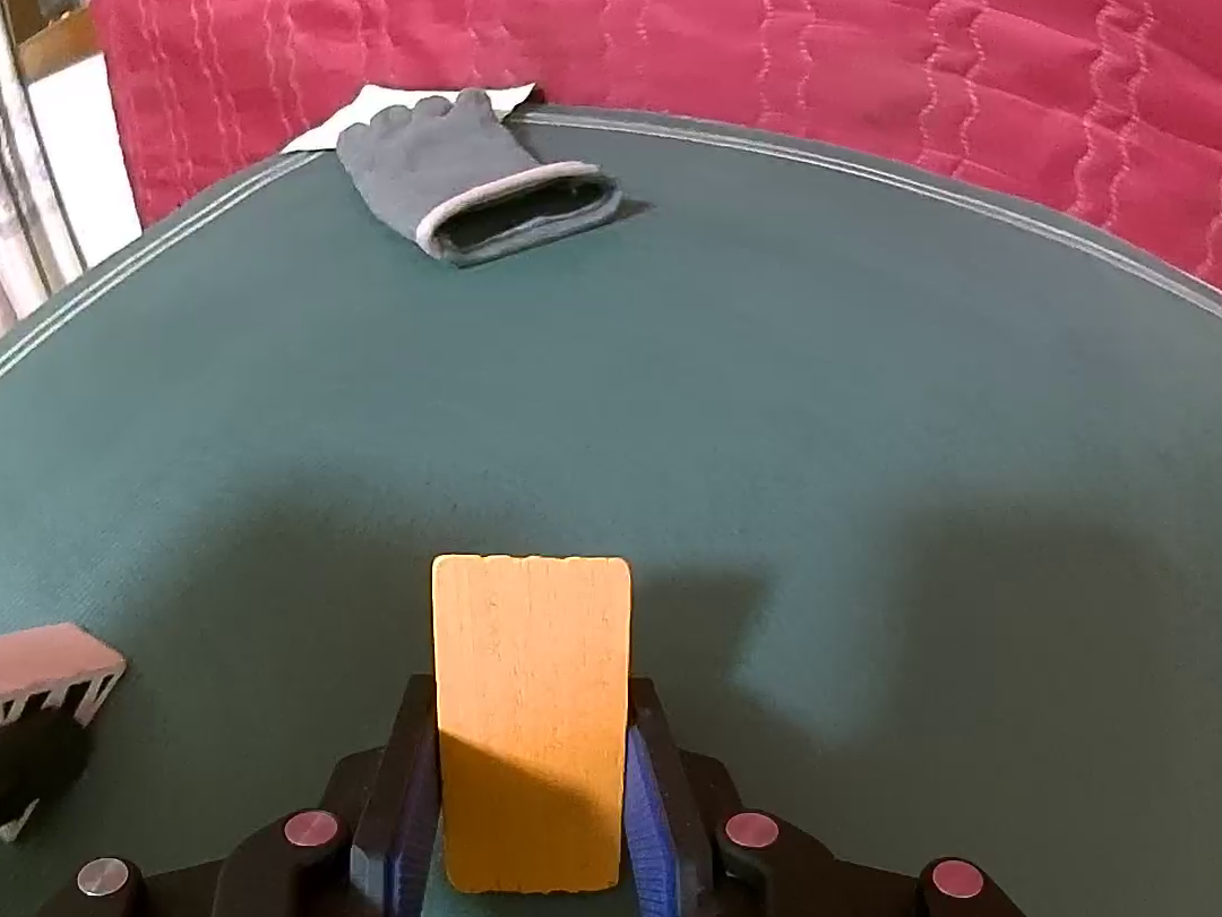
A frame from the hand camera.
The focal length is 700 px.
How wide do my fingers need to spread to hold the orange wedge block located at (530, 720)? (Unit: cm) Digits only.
2.9
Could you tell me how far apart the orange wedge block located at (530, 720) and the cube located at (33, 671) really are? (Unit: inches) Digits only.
4.6
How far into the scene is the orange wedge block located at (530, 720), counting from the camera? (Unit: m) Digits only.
0.101
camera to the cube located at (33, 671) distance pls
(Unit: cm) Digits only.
12.9
